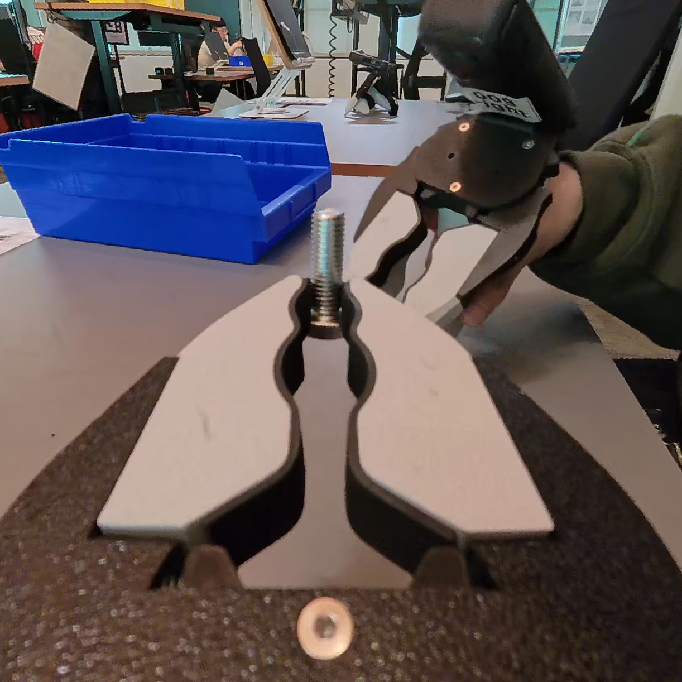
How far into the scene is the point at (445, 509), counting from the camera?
Somewhere near 67 mm.
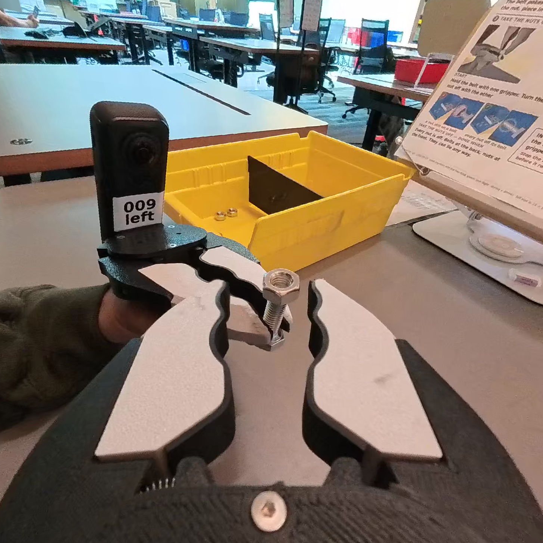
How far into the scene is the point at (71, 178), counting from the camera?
Somewhere near 613 mm.
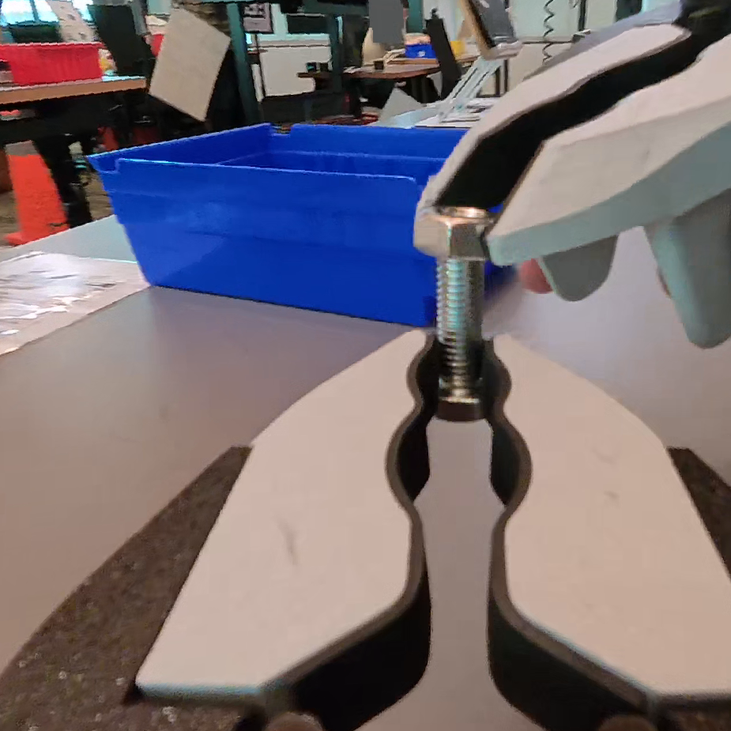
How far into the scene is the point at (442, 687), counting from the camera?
Somewhere near 192 mm.
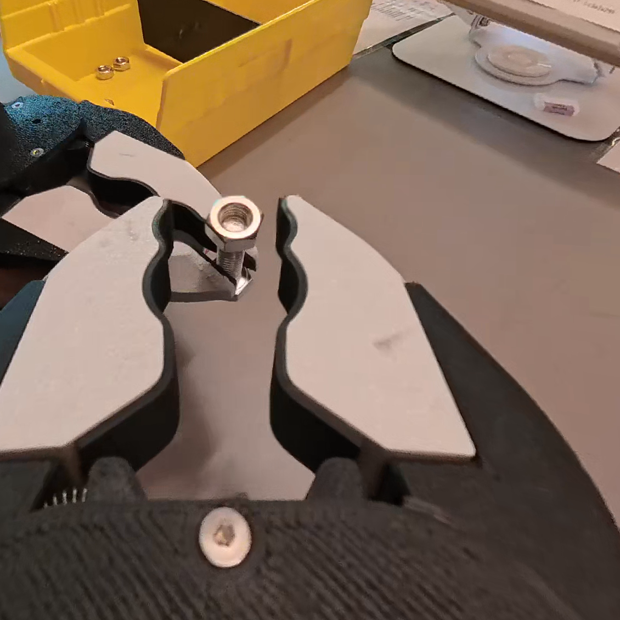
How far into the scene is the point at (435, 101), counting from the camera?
Somewhere near 439 mm.
